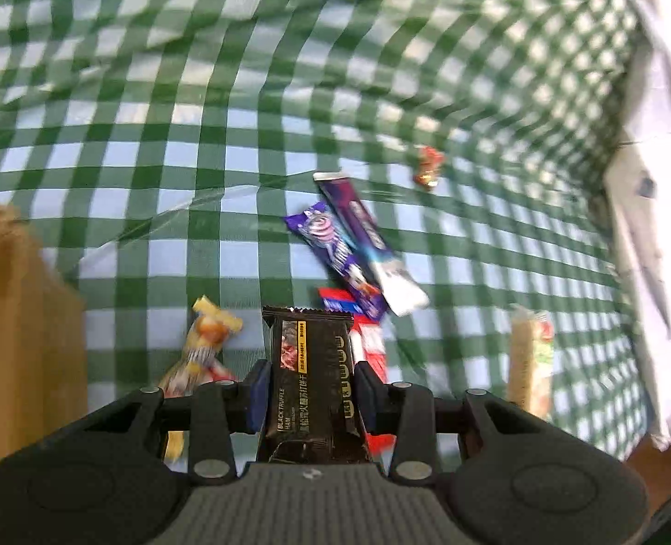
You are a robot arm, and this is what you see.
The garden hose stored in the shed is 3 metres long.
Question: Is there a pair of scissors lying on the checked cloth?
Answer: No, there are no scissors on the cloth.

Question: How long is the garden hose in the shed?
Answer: 3 metres

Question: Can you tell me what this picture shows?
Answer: A black gripper is at a dark snack package, with several other colourful wrapped snacks scattered on a green-and-white checked cloth.

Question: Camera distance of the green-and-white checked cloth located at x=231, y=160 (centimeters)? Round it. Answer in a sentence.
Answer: The camera is separated from the green-and-white checked cloth located at x=231, y=160 by 31 cm.

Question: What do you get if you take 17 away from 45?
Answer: 28

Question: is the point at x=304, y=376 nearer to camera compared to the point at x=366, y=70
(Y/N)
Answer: Y

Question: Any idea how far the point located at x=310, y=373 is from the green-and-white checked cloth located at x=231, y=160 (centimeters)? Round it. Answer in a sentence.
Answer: The actual distance between the point located at x=310, y=373 and the green-and-white checked cloth located at x=231, y=160 is close to 25 cm.

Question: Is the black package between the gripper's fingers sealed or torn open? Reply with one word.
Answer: Sealed

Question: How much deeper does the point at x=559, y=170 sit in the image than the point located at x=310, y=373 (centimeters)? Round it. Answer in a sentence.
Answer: Behind the point located at x=310, y=373, at a greater camera distance, sits the point at x=559, y=170, by 47 cm.

